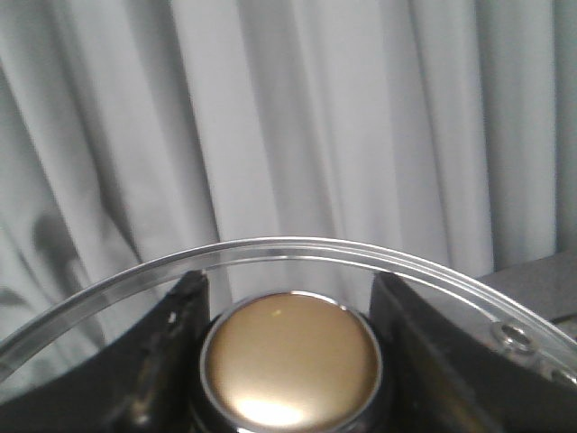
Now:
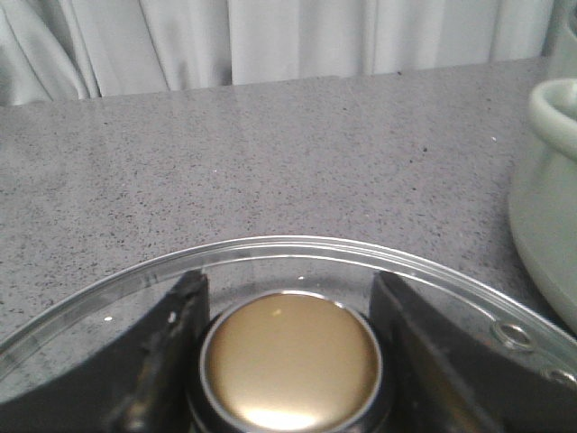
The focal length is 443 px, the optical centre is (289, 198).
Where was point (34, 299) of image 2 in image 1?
out of view
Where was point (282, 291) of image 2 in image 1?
moved
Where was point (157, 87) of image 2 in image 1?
hidden
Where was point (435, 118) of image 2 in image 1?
hidden
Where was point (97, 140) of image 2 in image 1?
out of view
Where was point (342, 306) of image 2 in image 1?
moved
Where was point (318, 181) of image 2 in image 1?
out of view
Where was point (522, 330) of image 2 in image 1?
moved
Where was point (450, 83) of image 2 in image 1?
hidden
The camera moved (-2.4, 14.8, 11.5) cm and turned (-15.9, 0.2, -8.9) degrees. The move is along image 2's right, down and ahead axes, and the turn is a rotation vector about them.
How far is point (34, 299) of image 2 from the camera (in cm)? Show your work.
In image 1: out of view, so can't triangulate
Depth ≈ 26.0 cm
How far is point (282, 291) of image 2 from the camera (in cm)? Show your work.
In image 1: it moved, so can't triangulate
Depth ≈ 11.1 cm
